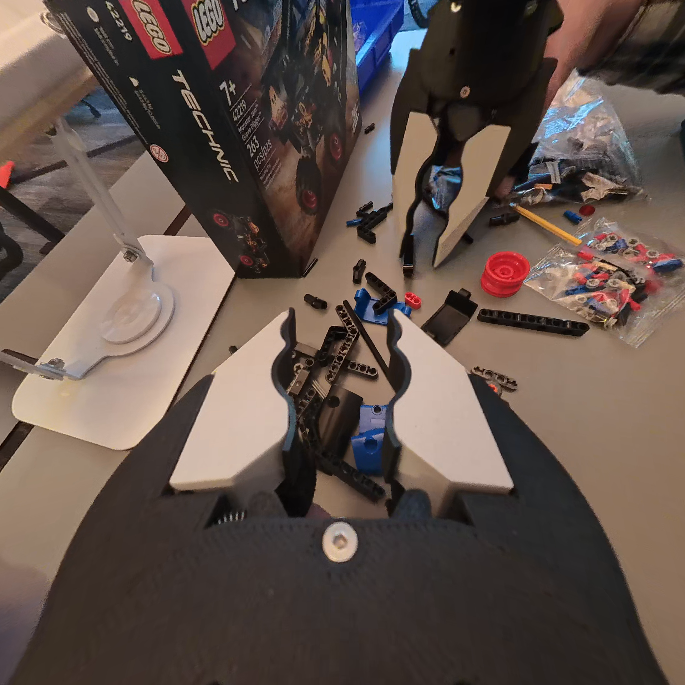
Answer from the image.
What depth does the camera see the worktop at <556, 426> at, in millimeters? About 184 mm.
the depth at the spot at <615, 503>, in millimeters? About 161 mm.
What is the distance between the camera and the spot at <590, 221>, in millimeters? About 250 mm.
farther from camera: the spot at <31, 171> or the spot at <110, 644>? The spot at <31, 171>.
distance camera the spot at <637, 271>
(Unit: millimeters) About 213 mm.
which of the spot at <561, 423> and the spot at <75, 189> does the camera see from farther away The spot at <75, 189>.
